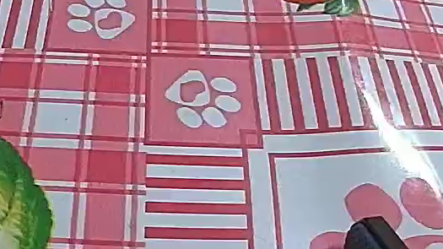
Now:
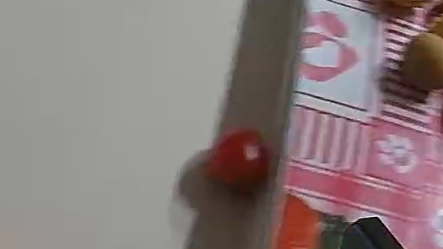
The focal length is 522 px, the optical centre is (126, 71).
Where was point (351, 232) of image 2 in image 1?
on the gripper
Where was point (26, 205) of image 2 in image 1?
out of view
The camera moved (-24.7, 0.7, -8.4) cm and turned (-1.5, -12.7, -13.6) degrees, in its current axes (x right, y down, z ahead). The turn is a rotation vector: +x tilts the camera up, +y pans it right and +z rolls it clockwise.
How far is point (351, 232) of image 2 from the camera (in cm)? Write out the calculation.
In image 1: it moves with the camera, so can't triangulate
Estimated depth ~ 10.2 cm
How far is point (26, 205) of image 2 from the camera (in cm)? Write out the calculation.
In image 1: out of view, so can't triangulate
Estimated depth ~ 19.1 cm
